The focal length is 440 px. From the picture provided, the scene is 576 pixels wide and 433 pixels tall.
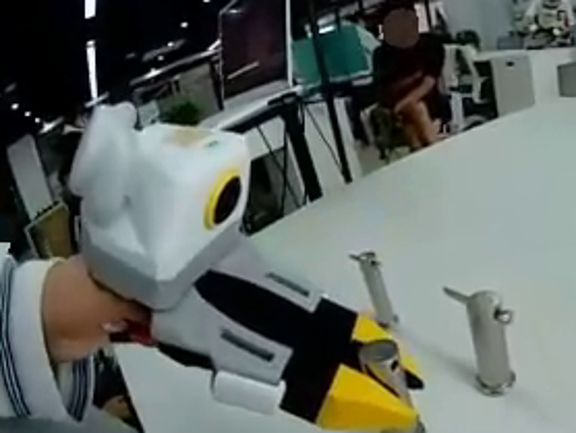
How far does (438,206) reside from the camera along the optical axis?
529 millimetres

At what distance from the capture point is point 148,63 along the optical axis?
17.354 ft

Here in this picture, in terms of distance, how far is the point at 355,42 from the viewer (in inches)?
75.02

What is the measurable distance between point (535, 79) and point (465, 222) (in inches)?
128.58

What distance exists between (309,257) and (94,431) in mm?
310

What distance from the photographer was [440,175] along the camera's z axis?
0.642 meters

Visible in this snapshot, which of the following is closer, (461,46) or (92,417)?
(92,417)

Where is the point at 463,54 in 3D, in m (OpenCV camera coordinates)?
(1.366, -1.449, 3.419)

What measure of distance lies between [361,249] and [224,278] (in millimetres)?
288

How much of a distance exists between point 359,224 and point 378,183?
0.160m

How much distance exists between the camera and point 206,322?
0.194 metres

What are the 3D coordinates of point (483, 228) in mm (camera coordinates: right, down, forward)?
(206, 10, 433)

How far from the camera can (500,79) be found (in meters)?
3.254

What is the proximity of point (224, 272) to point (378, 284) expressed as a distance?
0.463 feet

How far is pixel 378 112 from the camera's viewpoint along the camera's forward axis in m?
2.527

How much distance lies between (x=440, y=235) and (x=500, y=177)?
0.185 metres

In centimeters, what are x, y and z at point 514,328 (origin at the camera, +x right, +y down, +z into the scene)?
(15.9, 7.8, 27.3)

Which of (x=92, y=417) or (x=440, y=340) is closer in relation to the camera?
(x=440, y=340)

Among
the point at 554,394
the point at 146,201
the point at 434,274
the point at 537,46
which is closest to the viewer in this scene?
the point at 146,201

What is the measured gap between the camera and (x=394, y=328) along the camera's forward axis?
33.0 centimetres

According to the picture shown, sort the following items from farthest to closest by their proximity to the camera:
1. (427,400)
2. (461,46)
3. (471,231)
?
(461,46) > (471,231) > (427,400)

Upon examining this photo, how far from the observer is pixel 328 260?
49.2 centimetres

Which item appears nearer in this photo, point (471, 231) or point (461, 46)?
point (471, 231)
